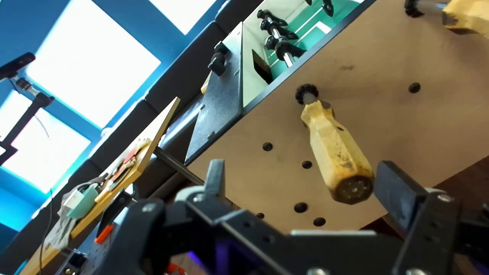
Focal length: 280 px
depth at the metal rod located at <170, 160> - 1774 millimetres
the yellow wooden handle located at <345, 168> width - 34 millimetres
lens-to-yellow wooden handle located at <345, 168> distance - 198 millimetres
